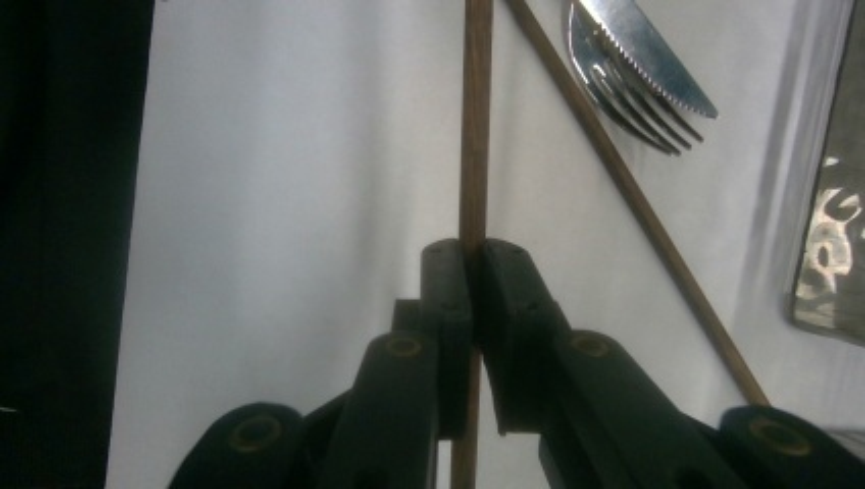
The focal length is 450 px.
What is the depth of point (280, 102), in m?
0.136
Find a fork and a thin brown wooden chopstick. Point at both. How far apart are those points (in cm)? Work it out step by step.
Fork: at (631, 102), depth ≈ 15.9 cm
Thin brown wooden chopstick: at (578, 102), depth ≈ 15.7 cm
Difference in the image plane ≈ 2.0 cm
Depth difference = 15.9 - 15.7 = 0.2 cm
Straight-line distance = sqrt(difference in the image plane^2 + depth difference^2) = sqrt(2.0^2 + 0.2^2) = 2.0 cm
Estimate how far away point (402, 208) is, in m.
0.147
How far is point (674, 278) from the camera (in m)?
0.173
